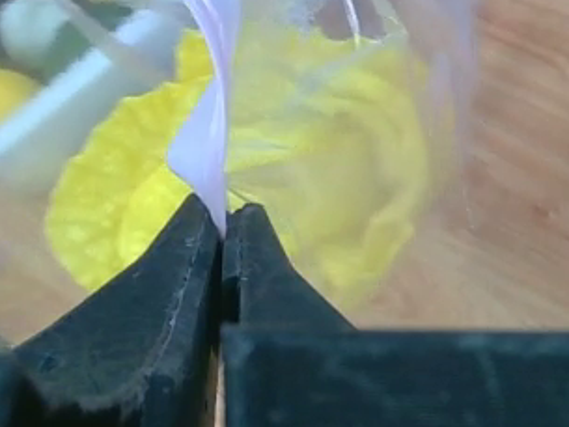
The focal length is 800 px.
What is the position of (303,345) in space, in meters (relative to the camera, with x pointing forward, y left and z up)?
(0.035, -0.001, -0.006)

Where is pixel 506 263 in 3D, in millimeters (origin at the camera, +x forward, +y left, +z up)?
(503, -136, -29)

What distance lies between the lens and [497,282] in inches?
19.75

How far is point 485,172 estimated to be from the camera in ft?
1.703

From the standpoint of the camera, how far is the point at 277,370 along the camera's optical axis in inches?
1.37

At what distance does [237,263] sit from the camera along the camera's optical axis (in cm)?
11.0

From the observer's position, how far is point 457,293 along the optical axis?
506mm

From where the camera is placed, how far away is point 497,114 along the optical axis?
0.526 meters

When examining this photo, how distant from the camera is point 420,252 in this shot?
0.517 meters

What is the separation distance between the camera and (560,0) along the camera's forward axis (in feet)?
1.756

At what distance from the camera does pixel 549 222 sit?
19.79 inches

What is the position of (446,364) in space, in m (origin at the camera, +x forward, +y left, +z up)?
(0.035, -0.007, -0.006)
